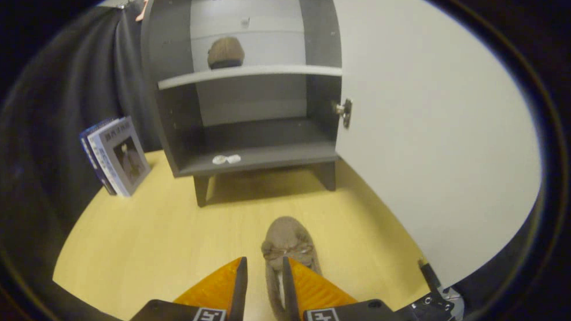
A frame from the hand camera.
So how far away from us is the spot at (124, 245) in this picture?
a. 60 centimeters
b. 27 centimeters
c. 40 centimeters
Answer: b
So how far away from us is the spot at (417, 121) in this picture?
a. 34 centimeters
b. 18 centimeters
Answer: b
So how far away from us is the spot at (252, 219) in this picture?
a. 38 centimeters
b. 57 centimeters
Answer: a
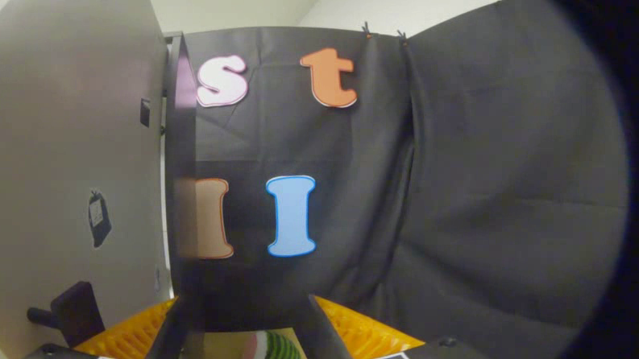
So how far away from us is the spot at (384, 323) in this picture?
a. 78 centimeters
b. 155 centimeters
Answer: a
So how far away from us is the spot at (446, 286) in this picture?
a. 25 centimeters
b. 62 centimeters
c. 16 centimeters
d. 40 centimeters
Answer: b
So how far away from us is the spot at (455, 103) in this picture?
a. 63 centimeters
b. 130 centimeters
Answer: a
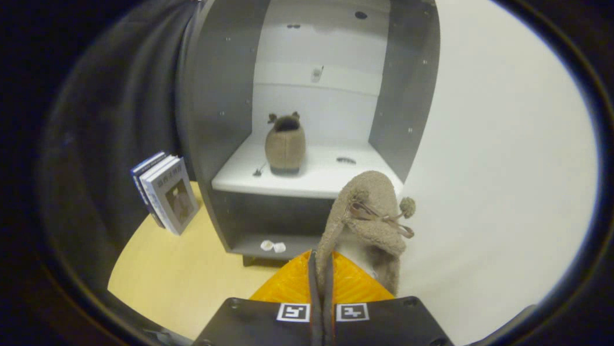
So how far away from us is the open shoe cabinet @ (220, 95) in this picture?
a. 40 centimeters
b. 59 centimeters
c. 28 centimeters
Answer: c
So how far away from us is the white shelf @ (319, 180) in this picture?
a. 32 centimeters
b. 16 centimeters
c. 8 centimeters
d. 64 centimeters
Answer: a
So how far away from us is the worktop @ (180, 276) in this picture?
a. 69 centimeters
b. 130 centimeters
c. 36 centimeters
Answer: c
